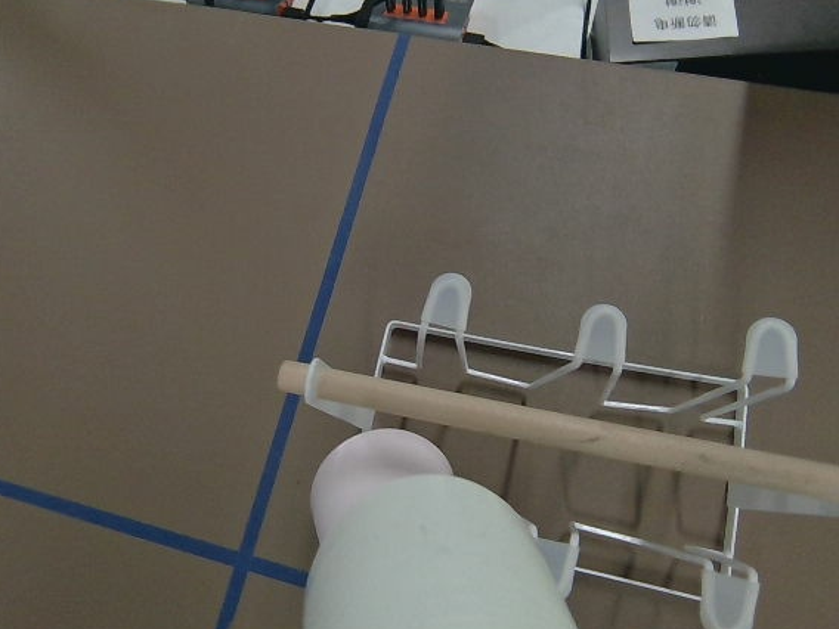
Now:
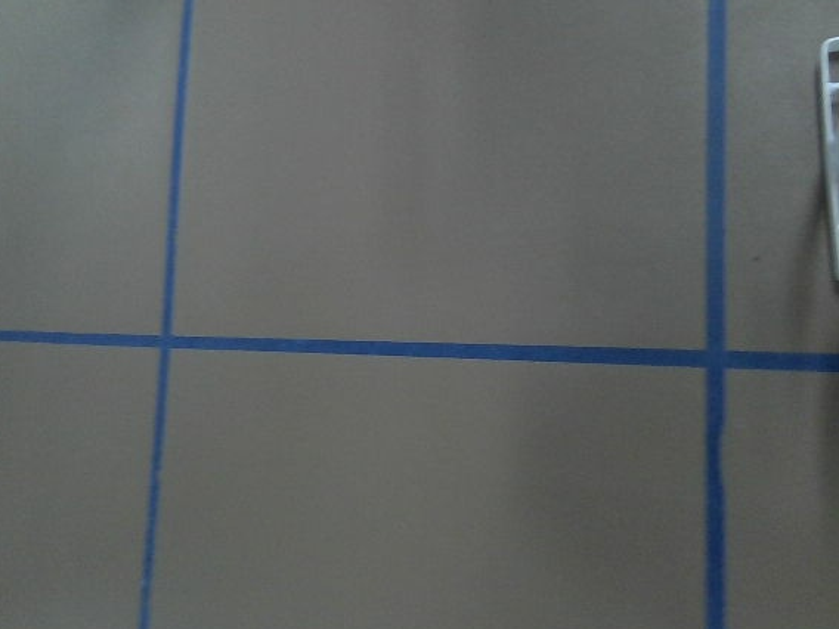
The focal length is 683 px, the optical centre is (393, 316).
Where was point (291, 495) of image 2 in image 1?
out of view
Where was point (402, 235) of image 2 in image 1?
[29, 376]
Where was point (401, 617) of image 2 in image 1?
out of view
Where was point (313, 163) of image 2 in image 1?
out of view
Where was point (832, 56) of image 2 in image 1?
[394, 333]
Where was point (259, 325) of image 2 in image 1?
out of view
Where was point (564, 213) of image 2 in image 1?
[168, 399]
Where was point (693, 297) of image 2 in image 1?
[243, 502]
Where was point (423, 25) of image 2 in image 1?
[108, 191]
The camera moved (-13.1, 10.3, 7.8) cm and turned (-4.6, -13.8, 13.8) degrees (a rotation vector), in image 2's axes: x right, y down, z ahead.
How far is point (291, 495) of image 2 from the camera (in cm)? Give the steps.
In image 1: out of view, so can't triangulate
Estimated depth ≈ 47.8 cm
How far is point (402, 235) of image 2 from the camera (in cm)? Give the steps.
In image 1: (29, 376)
Lens distortion: small
With the camera's turn undone = (29, 376) rotated by (4.6, 13.8, -13.8) degrees = (236, 377)
Parallax in x = 236 - 402 = -166 px
Pixels from centre = 236 - 393 = -157 px
Depth = (focal length · move right - pixels from centre · move ahead) / parallax = (683 · (-13.1) - (-157) · 7.8) / (-166) = (-8947.3 - (-1224.6)) / (-166) = -7722.7 / (-166) = 46.5 cm
